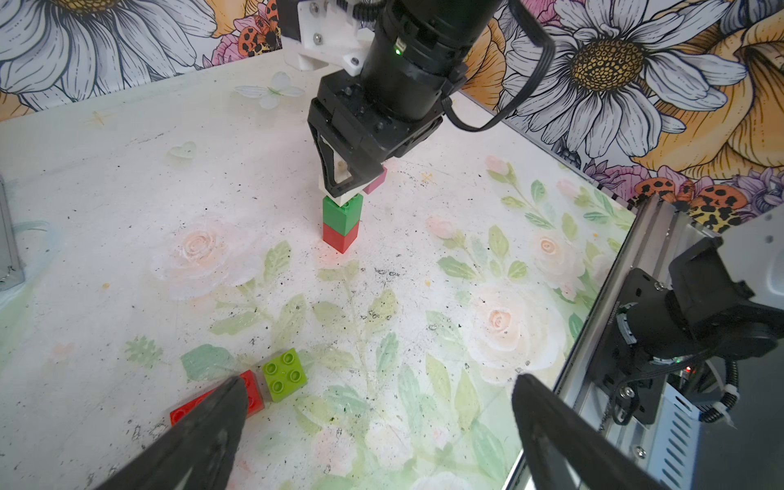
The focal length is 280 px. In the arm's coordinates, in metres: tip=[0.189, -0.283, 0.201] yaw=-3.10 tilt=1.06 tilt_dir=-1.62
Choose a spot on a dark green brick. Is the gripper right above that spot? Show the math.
Dark green brick: pixel (341, 214)
Going straight down, the gripper lands at: (352, 416)
Error right in the picture ≈ -0.025 m
Error up in the picture ≈ 0.170 m
Picture right, in the arm's axes = (cos(yaw), sin(yaw)) = (cos(-3.10), sin(-3.10)) = (-0.999, -0.042)
Picture up, in the arm's axes = (-sin(yaw), cos(yaw)) = (0.042, -0.999)
Move = error right × picture right + error up × picture up = -0.025 × (-0.999, -0.042) + 0.170 × (0.042, -0.999) = (0.032, -0.169) m
Target = tip + move = (0.189, -0.283) + (0.032, -0.169) = (0.221, -0.452) m
Distance to move = √(0.032² + (-0.169)²) = 0.172 m
Lined up (within 0.02 m)? 0.172 ≥ 0.02, so no
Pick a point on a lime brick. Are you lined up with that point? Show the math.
Lime brick: pixel (284, 375)
Going straight down, the gripper lands at: (352, 416)
Error right in the picture ≈ -0.063 m
Error up in the picture ≈ 0.029 m
Picture right, in the arm's axes = (cos(yaw), sin(yaw)) = (cos(-3.10), sin(-3.10)) = (-0.999, -0.042)
Picture up, in the arm's axes = (-sin(yaw), cos(yaw)) = (0.042, -0.999)
Move = error right × picture right + error up × picture up = -0.063 × (-0.999, -0.042) + 0.029 × (0.042, -0.999) = (0.064, -0.026) m
Target = tip + move = (0.189, -0.283) + (0.064, -0.026) = (0.253, -0.309) m
Distance to move = √(0.064² + (-0.026)²) = 0.069 m
Lined up (within 0.02 m)? 0.069 ≥ 0.02, so no
